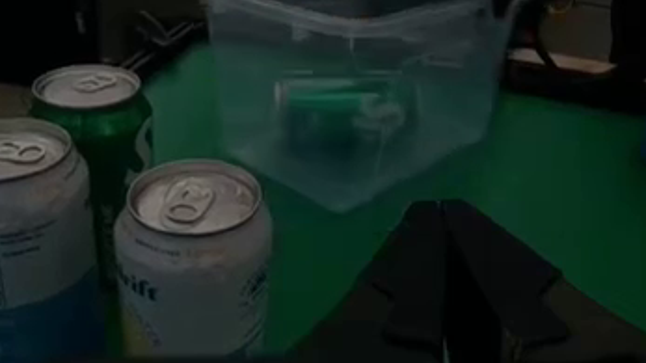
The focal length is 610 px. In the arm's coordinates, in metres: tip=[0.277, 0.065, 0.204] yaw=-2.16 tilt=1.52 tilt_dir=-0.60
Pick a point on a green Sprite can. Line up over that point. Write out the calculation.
Green Sprite can: pixel (88, 99)
Going straight down, the gripper lands: below the image
Offset right in the image: about -0.154 m
Offset up in the image: about 0.202 m
Image right, in the arm's axes = (cos(yaw), sin(yaw)) = (cos(-2.16), sin(-2.16)) = (-0.556, -0.831)
Image up, in the arm's axes = (-sin(yaw), cos(yaw)) = (0.831, -0.556)
Move = offset right * image right + offset up * image up = -0.154 * (-0.556, -0.831) + 0.202 * (0.831, -0.556) = (0.253, 0.016) m
Target = tip + move = (0.277, 0.065) + (0.253, 0.016) = (0.530, 0.081) m
Distance to move = sqrt(0.253^2 + 0.016^2) = 0.254 m
Lined up before moving (within 0.02 m)? 0.254 >= 0.02, so no
